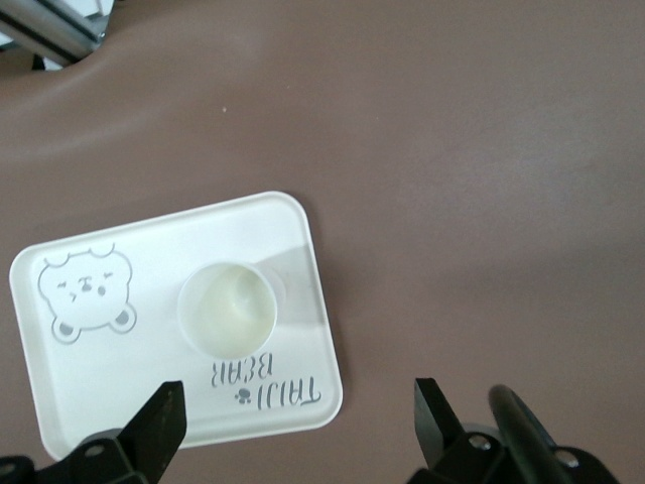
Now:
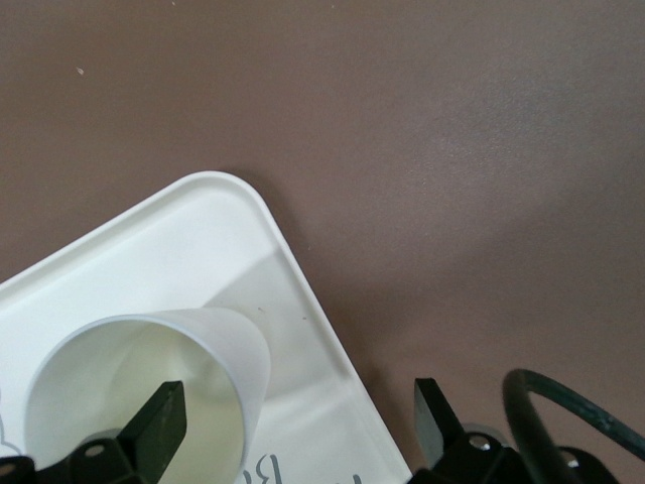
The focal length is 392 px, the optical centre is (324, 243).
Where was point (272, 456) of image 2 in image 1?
[270, 354]
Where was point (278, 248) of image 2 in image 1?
[307, 244]
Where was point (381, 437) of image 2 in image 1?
[332, 360]
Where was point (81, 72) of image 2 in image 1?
[224, 110]
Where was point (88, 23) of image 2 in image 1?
[235, 84]
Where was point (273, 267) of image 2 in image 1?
[301, 253]
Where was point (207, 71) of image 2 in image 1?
[295, 133]
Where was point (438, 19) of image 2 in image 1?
[432, 144]
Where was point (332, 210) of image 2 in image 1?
[341, 232]
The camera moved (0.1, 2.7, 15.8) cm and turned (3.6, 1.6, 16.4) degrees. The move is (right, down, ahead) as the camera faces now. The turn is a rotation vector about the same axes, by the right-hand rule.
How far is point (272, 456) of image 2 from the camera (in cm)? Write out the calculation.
In image 1: (270, 354)
Lens distortion: small
Corrected for the turn = (270, 354) rotated by (-3.6, -1.6, -16.4) degrees = (296, 394)
Shift in y = 394 - 456 = -62 px
Pixels from centre = 394 - 243 = 151 px
Depth = (focal length × move down - pixels from centre × move ahead) / shift = (392 × 2.7 - 151 × 15.8) / (-62) = (1058.4 - 2385.8) / (-62) = -1327.4 / (-62) = 21.4 cm
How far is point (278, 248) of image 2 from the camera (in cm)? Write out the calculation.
In image 1: (307, 244)
Lens distortion: small
Corrected for the turn = (307, 244) rotated by (-3.6, -1.6, -16.4) degrees = (301, 275)
Shift in y = 275 - 248 = 27 px
Pixels from centre = 275 - 243 = 32 px
Depth = (focal length × move down - pixels from centre × move ahead) / shift = (392 × 2.7 - 32 × 15.8) / 27 = (1058.4 - 505.6) / 27 = 552.8 / 27 = 20.5 cm
